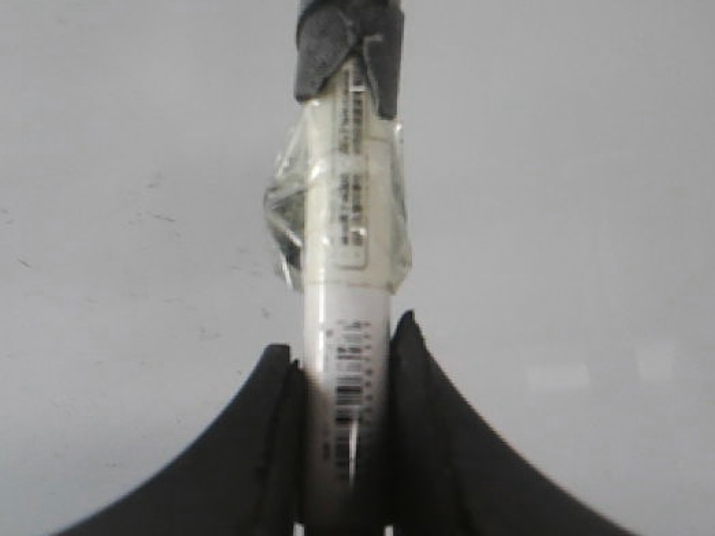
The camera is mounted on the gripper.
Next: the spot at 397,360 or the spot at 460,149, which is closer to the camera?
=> spot at 397,360
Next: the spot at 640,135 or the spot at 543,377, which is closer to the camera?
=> spot at 640,135
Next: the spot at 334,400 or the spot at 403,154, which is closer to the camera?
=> spot at 334,400
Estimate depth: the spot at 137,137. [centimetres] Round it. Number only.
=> 24
